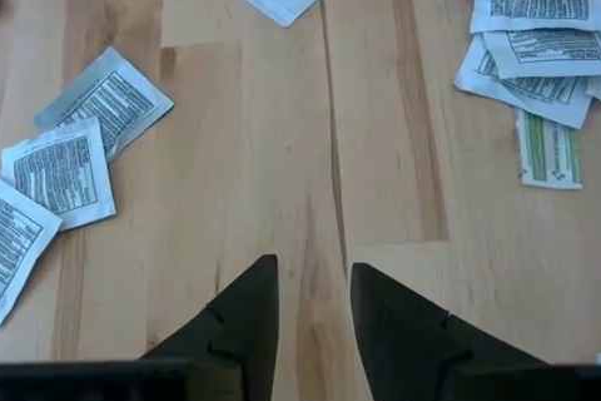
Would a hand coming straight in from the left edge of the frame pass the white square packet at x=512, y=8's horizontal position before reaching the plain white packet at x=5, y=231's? No
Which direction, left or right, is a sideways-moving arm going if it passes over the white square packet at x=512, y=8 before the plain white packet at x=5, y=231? Left
